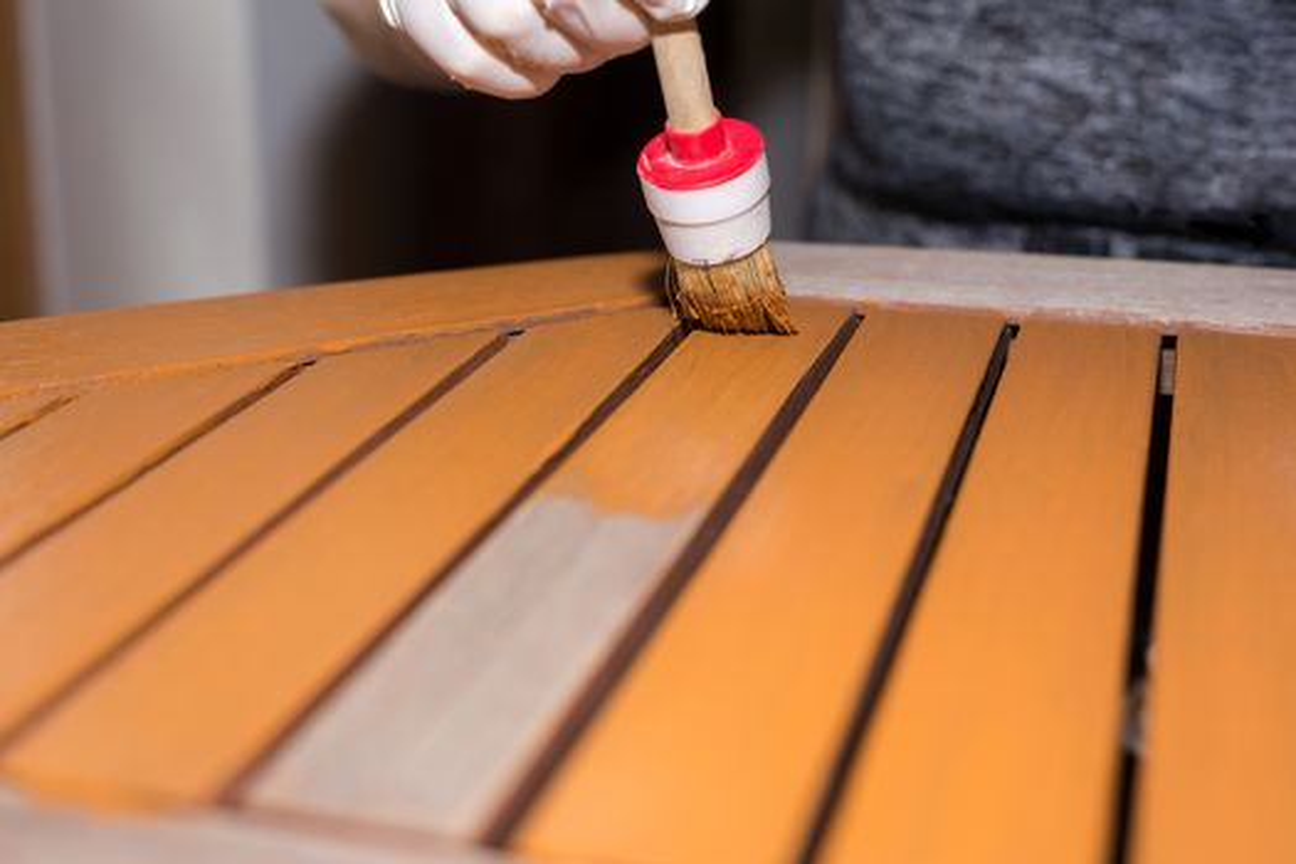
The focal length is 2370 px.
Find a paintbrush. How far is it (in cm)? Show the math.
Pixel: (712, 201)
Edges: (670, 25), (741, 332)
Size in pixels = sqrt((741 - 670)**2 + (332 - 25)**2) = 315 px
Actual size ~ 11.1 cm
Distance from the camera = focal length * actual size / size in pixels = 2370 * 11.1 / 315 = 83.5 cm
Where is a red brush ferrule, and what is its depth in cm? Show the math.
Pixel: (702, 156)
Edges: (640, 169), (764, 141)
Size in pixels = sqrt((764 - 640)**2 + (169 - 141)**2) = 127 px
Actual size ~ 4.5 cm
Distance from the camera = focal length * actual size / size in pixels = 2370 * 4.5 / 127 = 84.0 cm
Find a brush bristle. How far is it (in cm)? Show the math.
Pixel: (731, 294)
Edges: (667, 287), (786, 302)
Size in pixels = sqrt((786 - 667)**2 + (302 - 287)**2) = 120 px
Actual size ~ 4.3 cm
Distance from the camera = focal length * actual size / size in pixels = 2370 * 4.3 / 120 = 84.9 cm
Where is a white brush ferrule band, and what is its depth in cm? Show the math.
Pixel: (714, 218)
Edges: (657, 228), (768, 206)
Size in pixels = sqrt((768 - 657)**2 + (228 - 206)**2) = 113 px
Actual size ~ 4.0 cm
Distance from the camera = focal length * actual size / size in pixels = 2370 * 4.0 / 113 = 83.9 cm
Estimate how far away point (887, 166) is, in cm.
110.6
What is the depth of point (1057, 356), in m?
0.830
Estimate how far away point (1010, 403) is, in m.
0.788
